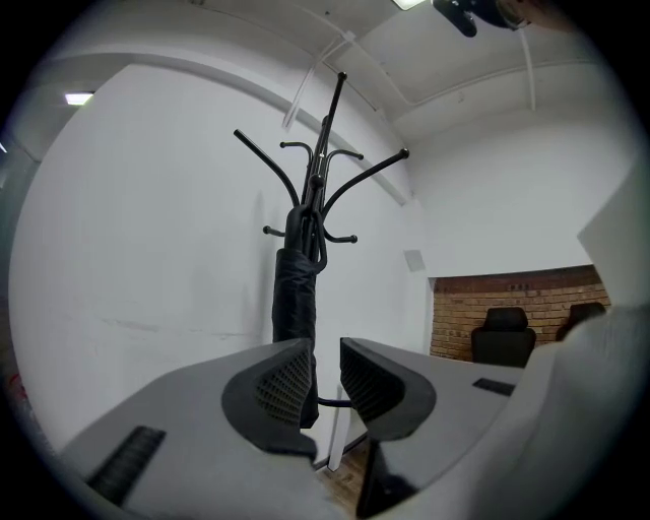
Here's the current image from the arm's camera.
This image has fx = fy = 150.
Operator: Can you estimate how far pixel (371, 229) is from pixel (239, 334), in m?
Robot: 0.987
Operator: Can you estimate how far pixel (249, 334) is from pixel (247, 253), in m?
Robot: 0.294
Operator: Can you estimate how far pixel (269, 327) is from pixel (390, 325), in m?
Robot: 0.944
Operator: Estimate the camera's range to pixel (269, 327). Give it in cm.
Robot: 53.5
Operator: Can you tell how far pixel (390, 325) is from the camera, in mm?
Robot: 1090
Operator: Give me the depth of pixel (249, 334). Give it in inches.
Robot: 19.0
